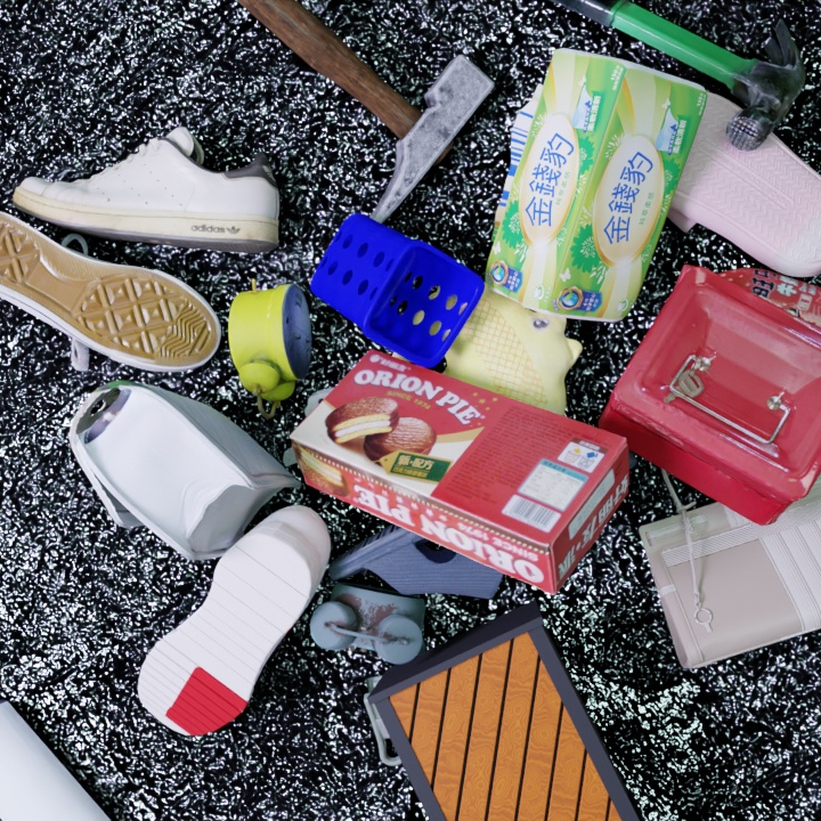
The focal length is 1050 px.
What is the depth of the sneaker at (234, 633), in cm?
88.0
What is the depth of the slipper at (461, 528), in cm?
85.1
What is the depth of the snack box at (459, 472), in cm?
79.6
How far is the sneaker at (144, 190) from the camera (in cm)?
92.1
